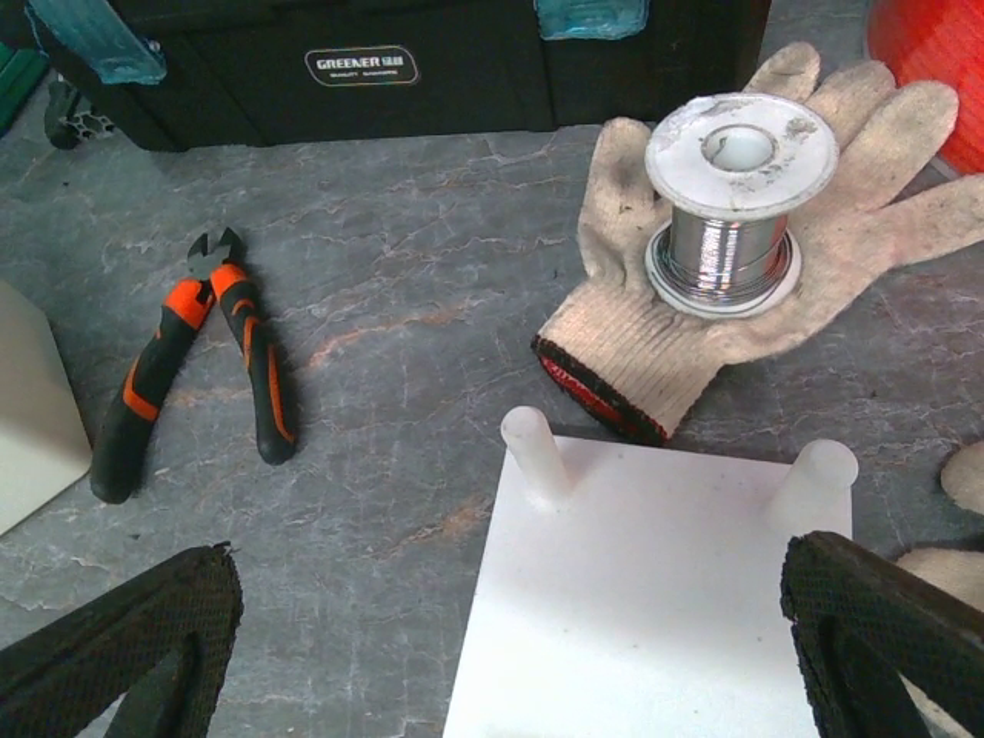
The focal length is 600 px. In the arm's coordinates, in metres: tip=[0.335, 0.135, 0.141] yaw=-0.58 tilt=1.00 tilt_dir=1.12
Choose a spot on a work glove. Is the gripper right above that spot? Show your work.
Work glove: pixel (637, 360)
Spot straight below the gripper: (567, 642)
Error right in the image ≈ 0.034 m
Error up in the image ≈ 0.101 m
Image right, in the arm's axes = (cos(yaw), sin(yaw)) = (cos(-0.58), sin(-0.58)) = (0.836, -0.548)
Image up, in the arm's axes = (-sin(yaw), cos(yaw)) = (0.548, 0.836)
Move = error right × image right + error up × image up = 0.034 × (0.836, -0.548) + 0.101 × (0.548, 0.836) = (0.084, 0.066) m
Target = tip + move = (0.335, 0.135) + (0.084, 0.066) = (0.419, 0.201) m
Length of the move = √(0.084² + 0.066²) = 0.107 m
Lined up (within 0.02 m)? 0.107 ≥ 0.02, so no
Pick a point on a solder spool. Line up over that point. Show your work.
Solder spool: pixel (735, 160)
Spot straight below the gripper: (567, 642)
Error right in the image ≈ 0.074 m
Error up in the image ≈ 0.149 m
Image right, in the arm's axes = (cos(yaw), sin(yaw)) = (cos(-0.58), sin(-0.58)) = (0.836, -0.548)
Image up, in the arm's axes = (-sin(yaw), cos(yaw)) = (0.548, 0.836)
Move = error right × image right + error up × image up = 0.074 × (0.836, -0.548) + 0.149 × (0.548, 0.836) = (0.144, 0.084) m
Target = tip + move = (0.335, 0.135) + (0.144, 0.084) = (0.479, 0.219) m
Length of the move = √(0.144² + 0.084²) = 0.167 m
Lined up before the move (within 0.02 m)? 0.167 ≥ 0.02, so no
